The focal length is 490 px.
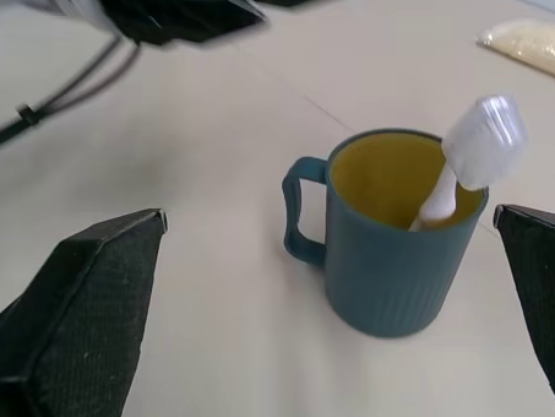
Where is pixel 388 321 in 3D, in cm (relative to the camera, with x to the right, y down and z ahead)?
(6.0, 6.1, 25.8)

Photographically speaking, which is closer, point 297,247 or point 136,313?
point 136,313

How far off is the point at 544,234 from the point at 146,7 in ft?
0.691

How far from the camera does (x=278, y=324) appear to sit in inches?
11.15

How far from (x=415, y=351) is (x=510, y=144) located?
5.11 inches

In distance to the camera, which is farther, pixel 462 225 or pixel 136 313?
pixel 462 225

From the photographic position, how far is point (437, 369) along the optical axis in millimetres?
253

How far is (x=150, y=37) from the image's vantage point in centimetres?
24.4

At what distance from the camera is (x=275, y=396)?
0.831ft

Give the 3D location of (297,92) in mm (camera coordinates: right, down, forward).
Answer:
(20, -114, 472)

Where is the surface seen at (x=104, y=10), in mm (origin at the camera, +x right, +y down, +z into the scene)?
(-87, -100, 245)

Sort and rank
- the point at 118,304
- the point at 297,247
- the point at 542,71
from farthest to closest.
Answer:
1. the point at 542,71
2. the point at 297,247
3. the point at 118,304

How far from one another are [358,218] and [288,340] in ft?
0.308

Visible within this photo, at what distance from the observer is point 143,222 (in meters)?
0.094

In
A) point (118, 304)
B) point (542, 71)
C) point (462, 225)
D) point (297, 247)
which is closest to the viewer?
point (118, 304)

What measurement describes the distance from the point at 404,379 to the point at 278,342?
0.234 ft

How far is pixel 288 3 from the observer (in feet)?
0.847

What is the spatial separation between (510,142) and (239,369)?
0.587 ft

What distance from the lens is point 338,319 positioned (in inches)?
11.05

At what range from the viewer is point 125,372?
0.271 ft

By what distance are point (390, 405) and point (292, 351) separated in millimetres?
59

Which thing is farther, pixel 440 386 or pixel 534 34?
pixel 534 34

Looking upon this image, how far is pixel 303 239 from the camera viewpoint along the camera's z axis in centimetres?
29.8
